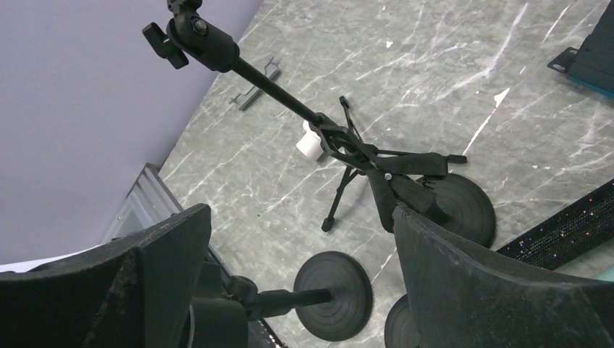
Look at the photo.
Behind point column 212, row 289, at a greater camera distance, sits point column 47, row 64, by 24.8 cm.
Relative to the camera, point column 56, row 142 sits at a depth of 56.4 cm.
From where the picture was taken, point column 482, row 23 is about 40.1 cm away.
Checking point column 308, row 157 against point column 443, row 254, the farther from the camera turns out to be point column 308, row 157.
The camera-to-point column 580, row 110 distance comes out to 32.5 cm.
